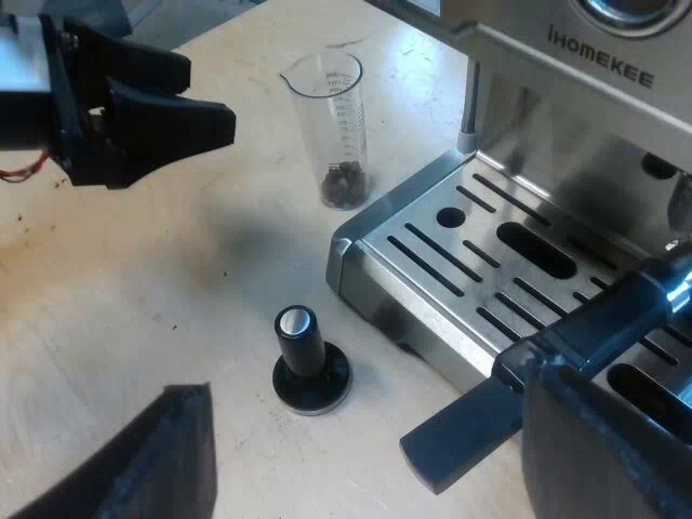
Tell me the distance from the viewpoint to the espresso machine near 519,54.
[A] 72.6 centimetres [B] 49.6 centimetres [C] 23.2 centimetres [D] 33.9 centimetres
[C]
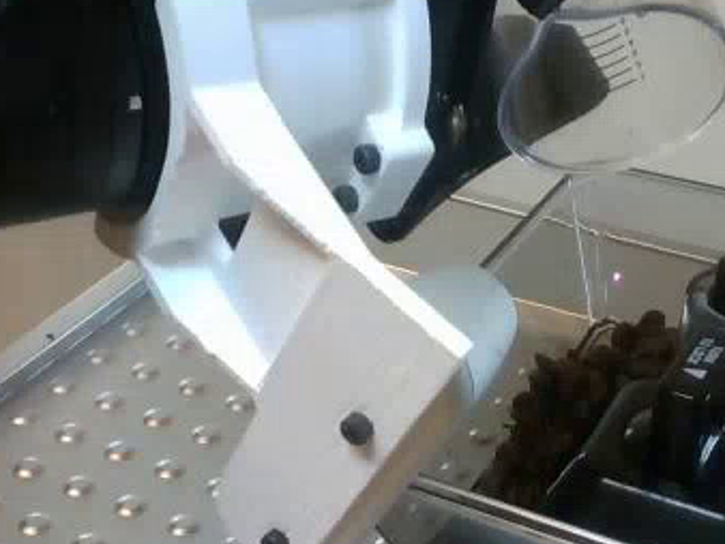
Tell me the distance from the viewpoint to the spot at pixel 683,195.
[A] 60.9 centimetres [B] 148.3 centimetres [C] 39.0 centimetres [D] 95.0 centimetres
[C]
